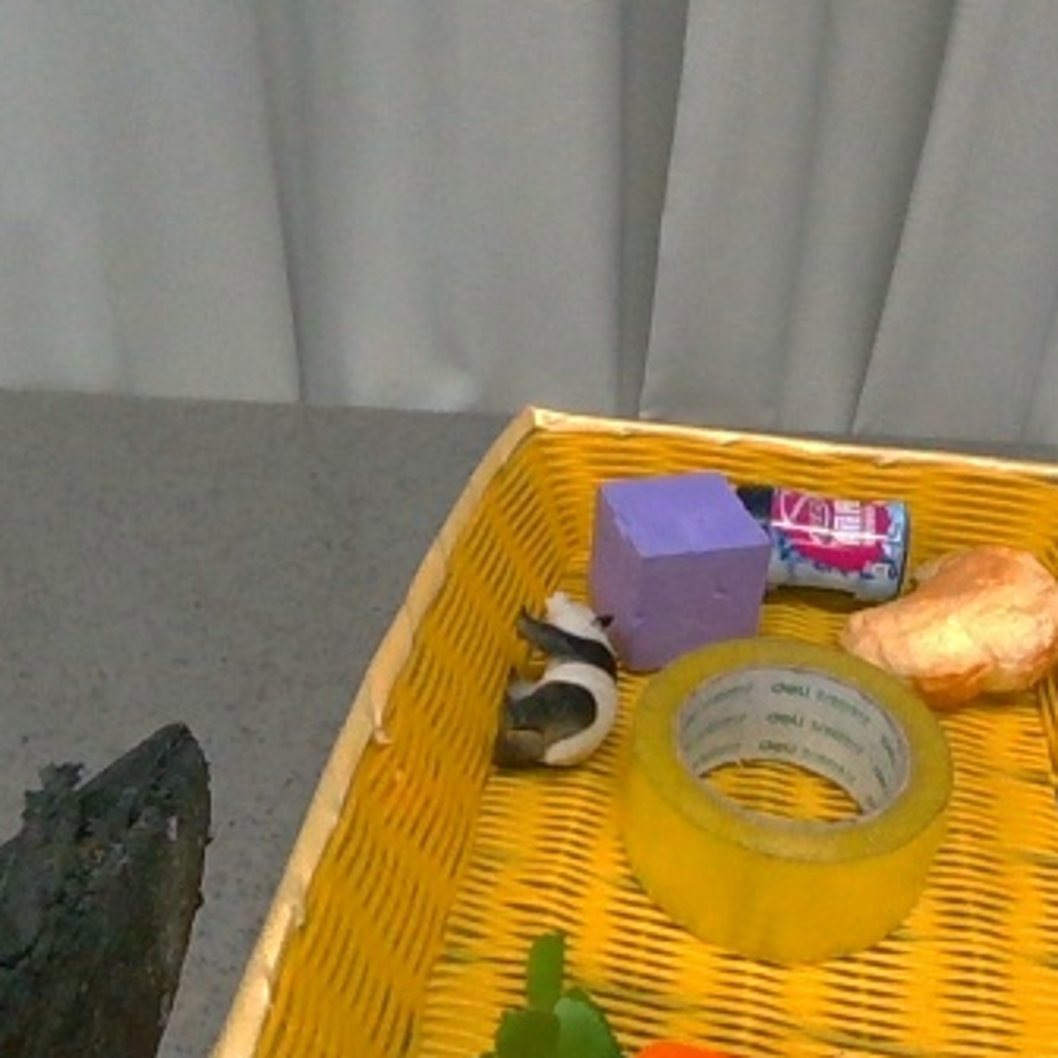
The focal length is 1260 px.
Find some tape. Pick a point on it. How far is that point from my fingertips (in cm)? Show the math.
Where the fingertips would meet: at (733, 772), depth ≈ 10.2 cm
Tape: at (766, 886), depth ≈ 39.7 cm
Forward = object depth - fingertip depth = 39.7 - 10.2 = 29.5 cm
Right of the fingertips ≈ 4.0 cm
Down from the fingertips ≈ 9.0 cm
Total distance = √(forward² + right² + down²) = √(29.5² + 4.0² + 9.0²) = 31.1 cm
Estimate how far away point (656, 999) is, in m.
0.402
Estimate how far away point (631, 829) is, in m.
0.440
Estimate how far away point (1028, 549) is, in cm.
58.8
